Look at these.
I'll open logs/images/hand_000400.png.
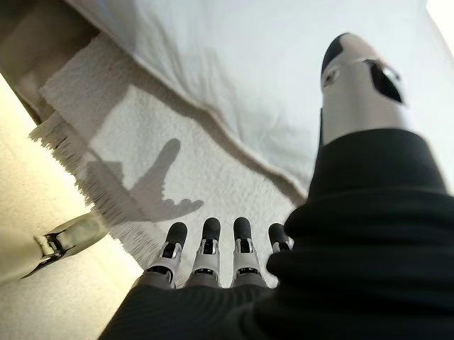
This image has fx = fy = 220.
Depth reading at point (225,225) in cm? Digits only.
26.7
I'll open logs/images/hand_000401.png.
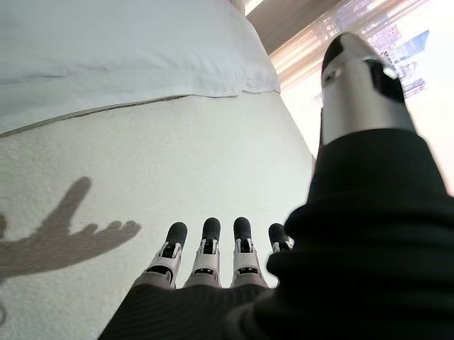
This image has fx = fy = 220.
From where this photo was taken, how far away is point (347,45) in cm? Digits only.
7.5
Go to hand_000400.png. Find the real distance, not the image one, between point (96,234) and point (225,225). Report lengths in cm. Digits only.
32.9
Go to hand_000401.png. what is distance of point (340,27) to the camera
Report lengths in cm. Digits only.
189.4
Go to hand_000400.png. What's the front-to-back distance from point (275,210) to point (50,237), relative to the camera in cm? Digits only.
16.5
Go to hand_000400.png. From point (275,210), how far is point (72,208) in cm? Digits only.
42.7
